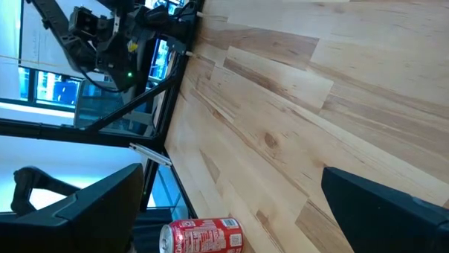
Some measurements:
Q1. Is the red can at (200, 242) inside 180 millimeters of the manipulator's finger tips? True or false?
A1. false

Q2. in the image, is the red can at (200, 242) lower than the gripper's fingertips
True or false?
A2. true

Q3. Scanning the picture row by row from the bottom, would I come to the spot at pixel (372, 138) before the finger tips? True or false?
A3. false

